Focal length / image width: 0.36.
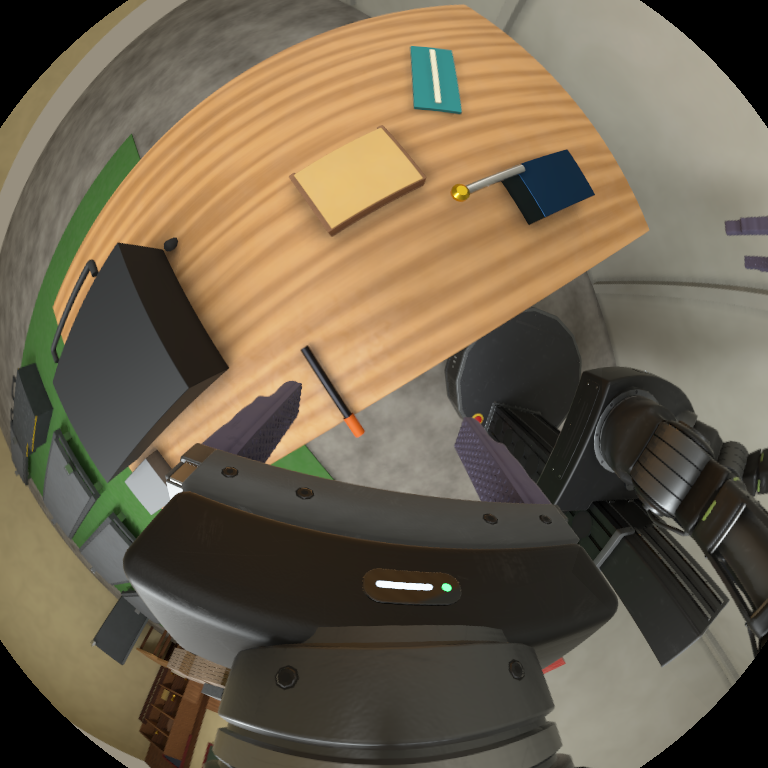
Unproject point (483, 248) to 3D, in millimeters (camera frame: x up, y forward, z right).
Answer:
(228, 410, 168)

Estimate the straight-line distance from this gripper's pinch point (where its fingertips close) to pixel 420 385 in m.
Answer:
1.08

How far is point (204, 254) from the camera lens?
0.40 meters

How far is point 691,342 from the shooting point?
60.4cm

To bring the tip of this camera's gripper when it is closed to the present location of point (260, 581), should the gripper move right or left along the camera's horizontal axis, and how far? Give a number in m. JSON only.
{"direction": "left", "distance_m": 0.019}

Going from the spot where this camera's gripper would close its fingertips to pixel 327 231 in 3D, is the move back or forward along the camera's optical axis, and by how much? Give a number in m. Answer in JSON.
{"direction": "forward", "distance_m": 0.188}

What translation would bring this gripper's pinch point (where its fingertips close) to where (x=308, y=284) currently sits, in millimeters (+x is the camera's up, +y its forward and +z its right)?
(185, 241, -122)

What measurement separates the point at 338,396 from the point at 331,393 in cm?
1.3

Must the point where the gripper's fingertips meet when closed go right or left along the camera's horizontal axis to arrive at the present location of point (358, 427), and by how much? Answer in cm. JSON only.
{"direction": "left", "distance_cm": 4.2}

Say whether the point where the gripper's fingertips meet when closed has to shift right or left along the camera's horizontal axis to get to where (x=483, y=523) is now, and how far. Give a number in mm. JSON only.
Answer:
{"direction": "right", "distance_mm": 29}

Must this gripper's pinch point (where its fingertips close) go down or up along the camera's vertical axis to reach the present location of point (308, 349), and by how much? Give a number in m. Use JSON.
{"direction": "up", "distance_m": 0.079}

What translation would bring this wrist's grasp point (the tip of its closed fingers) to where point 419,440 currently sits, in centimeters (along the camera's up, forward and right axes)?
(-25.2, 113.9, 17.4)

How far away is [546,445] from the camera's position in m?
0.70

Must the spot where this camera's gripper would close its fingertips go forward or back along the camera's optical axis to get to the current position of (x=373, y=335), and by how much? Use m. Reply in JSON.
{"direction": "forward", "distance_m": 0.266}

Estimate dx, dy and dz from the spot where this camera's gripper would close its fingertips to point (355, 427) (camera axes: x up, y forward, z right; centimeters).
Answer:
(-5.3, 29.1, -4.7)

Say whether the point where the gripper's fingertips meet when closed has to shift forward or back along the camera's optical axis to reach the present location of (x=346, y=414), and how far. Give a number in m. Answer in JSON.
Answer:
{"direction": "forward", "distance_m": 0.287}

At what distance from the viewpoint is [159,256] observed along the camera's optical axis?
0.37 metres

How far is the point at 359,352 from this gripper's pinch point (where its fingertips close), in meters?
0.29

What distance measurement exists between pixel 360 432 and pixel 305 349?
0.17 metres
